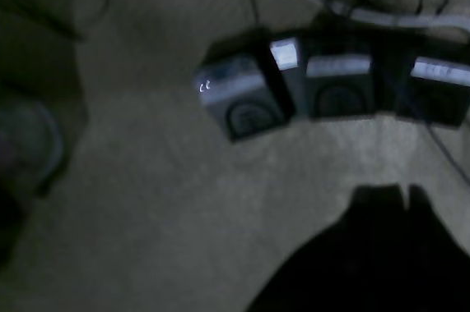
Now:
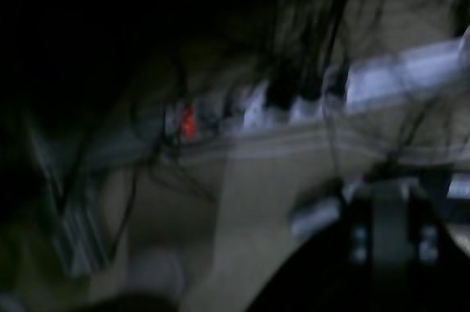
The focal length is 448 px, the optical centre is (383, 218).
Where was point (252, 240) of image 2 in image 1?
[146, 99]
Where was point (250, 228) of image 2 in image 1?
[142, 84]
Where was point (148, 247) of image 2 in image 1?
[1, 95]
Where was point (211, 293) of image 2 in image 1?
[101, 160]
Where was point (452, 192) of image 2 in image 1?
[418, 70]
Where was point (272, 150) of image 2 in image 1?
out of view
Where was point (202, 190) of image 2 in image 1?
[63, 23]
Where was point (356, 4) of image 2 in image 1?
out of view
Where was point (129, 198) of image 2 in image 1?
out of view
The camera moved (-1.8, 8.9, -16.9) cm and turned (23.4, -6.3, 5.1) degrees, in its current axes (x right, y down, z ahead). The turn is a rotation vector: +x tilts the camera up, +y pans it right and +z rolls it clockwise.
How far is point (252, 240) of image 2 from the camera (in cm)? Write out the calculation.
Same point in image 1: (146, 99)
Lens distortion: small
Corrected for the turn = (146, 99) rotated by (-23.4, 6.3, -5.1) degrees = (208, 304)
Shift in y = 304 - 240 = 64 px
Pixels from centre = 304 - 218 = 86 px
Depth = (focal length * move down - pixels from centre * move ahead) / shift = (448 * 8.9 - 86 * (-16.9)) / 64 = (3987.2 - (-1453.4)) / 64 = 5440.6 / 64 = 85.0 cm
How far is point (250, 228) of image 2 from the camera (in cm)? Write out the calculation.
Same point in image 1: (142, 84)
Lens distortion: small
Corrected for the turn = (142, 84) rotated by (-23.4, 6.3, -5.1) degrees = (206, 291)
Shift in y = 291 - 228 = 63 px
Pixels from centre = 291 - 218 = 73 px
Depth = (focal length * move down - pixels from centre * move ahead) / shift = (448 * 8.9 - 73 * (-16.9)) / 63 = (3987.2 - (-1233.7)) / 63 = 5220.9 / 63 = 82.9 cm
